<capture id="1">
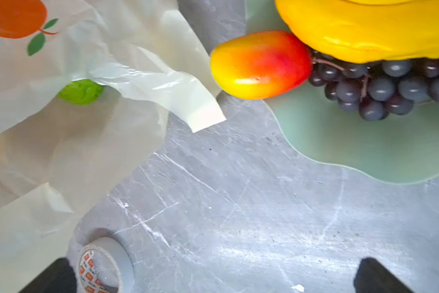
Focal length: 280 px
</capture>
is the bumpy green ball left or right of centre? left
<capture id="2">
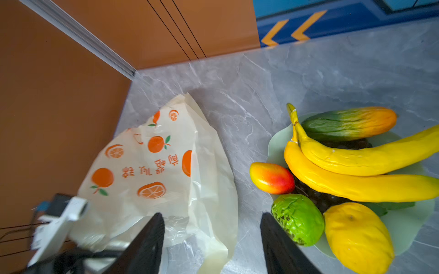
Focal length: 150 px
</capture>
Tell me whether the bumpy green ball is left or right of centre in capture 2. right
